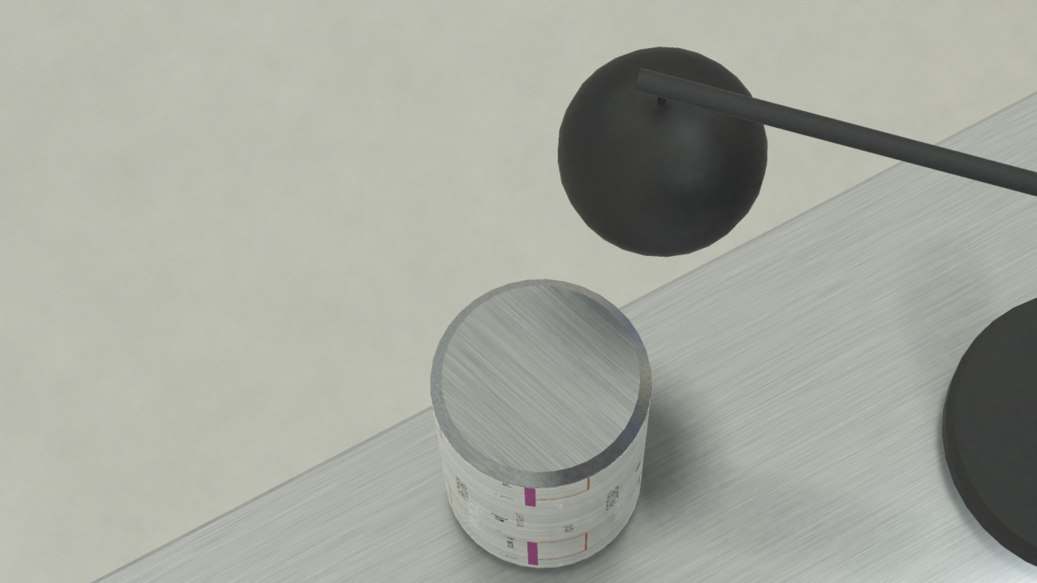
which is nearer, the ball at [658, 157] or the spot at [674, 24]
the ball at [658, 157]
which is nearer, the can at [541, 421] or the spot at [177, 226]
the can at [541, 421]
which is nearer, the spot at [552, 310] or the spot at [655, 348]
the spot at [552, 310]
which is nearer, the spot at [704, 223] or the spot at [10, 131]
the spot at [704, 223]
From the camera, how far is the spot at [654, 131]?
approximately 26 in
